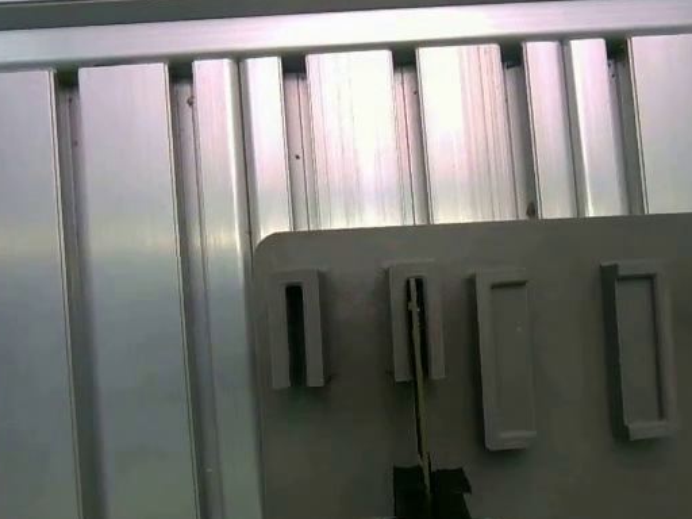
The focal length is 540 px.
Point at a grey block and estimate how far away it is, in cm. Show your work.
Pixel: (637, 318)
Edges: (633, 261), (646, 437)
Apparent size = √((646 - 633)² + (437 - 261)²) = 176 px
Actual size ≈ 5.8 cm
Distance = focal length · actual size / apparent size = 540 · 5.8 / 176 = 17.8 cm
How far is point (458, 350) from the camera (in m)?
0.18
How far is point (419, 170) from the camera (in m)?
0.19
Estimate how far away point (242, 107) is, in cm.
19.2
